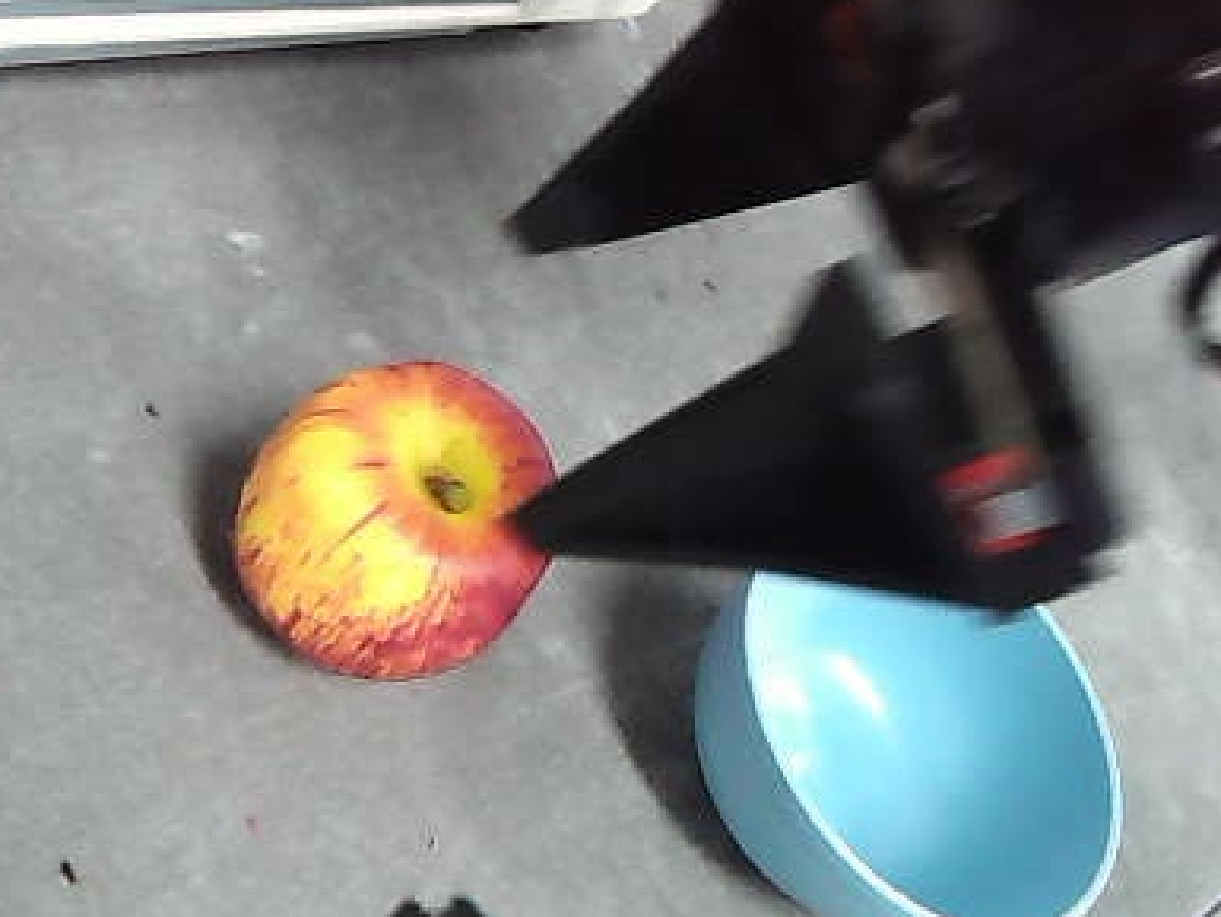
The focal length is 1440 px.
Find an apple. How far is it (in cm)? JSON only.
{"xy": [385, 560], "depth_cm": 31.2}
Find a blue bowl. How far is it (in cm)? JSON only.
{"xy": [905, 756], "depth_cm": 42.2}
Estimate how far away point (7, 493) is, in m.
0.343
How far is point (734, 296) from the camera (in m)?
0.502
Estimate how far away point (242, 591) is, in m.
0.360
